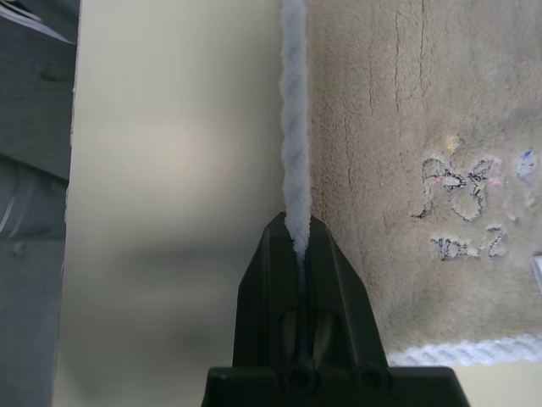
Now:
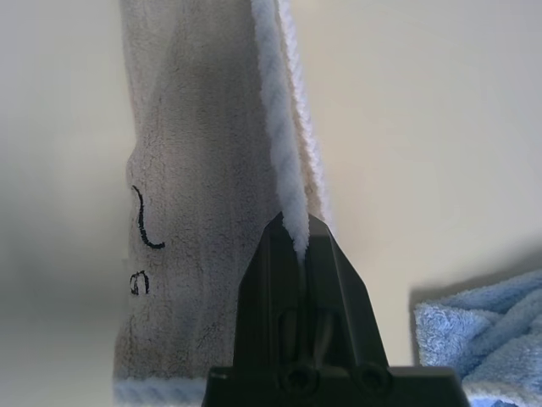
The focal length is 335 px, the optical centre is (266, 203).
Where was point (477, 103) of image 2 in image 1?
out of view
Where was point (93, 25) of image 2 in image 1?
out of view
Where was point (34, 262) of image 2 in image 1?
[253, 115]
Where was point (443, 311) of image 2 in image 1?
out of view
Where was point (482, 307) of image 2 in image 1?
out of view
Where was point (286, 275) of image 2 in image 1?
on the gripper
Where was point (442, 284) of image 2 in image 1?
out of view
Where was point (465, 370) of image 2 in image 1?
out of view
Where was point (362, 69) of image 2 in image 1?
out of view
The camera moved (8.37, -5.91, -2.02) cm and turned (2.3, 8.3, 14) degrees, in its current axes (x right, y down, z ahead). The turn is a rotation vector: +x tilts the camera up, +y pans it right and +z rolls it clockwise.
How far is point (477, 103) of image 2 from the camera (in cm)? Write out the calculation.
Match in image 1: out of view, so can't triangulate
Depth by eye ≈ 26.1 cm
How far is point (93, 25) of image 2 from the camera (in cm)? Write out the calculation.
Match in image 1: out of view, so can't triangulate
Depth by eye ≈ 19.1 cm
